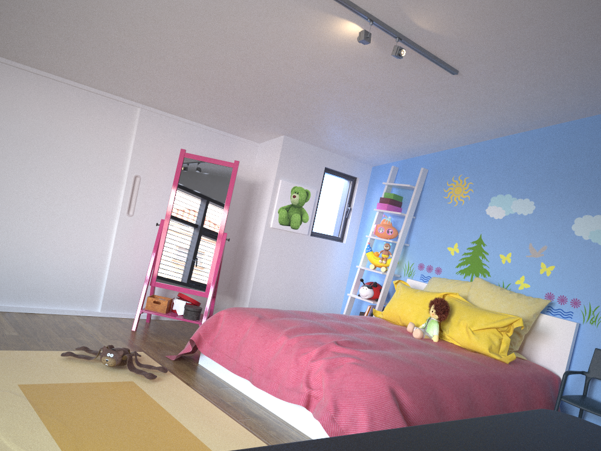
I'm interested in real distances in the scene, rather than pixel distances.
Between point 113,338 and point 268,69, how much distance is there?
7.14 feet

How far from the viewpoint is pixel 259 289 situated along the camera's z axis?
492 centimetres

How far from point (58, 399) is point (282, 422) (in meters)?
1.14

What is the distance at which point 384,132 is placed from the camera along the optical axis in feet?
15.3

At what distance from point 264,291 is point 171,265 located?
1.00 m

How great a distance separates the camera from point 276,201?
490cm

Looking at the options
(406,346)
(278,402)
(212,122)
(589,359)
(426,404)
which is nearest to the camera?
(426,404)

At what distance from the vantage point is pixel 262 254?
4886 millimetres

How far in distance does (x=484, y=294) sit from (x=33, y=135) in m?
3.55

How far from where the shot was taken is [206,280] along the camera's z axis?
431 cm

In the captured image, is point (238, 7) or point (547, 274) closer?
point (238, 7)

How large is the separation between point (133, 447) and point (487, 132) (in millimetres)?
3641

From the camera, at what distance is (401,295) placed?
4.28m

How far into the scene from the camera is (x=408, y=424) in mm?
2553

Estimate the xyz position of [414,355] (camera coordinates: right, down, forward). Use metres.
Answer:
(0.66, 0.76, 3.07)

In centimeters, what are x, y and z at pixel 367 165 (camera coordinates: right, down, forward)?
(70, -62, 560)

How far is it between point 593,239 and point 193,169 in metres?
3.10

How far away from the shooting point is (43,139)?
396 centimetres

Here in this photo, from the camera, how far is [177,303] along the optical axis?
14.1 ft

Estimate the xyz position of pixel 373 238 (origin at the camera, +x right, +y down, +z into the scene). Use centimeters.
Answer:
(70, 13, 511)

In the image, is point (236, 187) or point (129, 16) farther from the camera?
point (236, 187)

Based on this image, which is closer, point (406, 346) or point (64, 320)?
point (406, 346)

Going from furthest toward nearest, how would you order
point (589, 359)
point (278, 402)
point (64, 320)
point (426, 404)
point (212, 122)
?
point (212, 122)
point (64, 320)
point (589, 359)
point (278, 402)
point (426, 404)
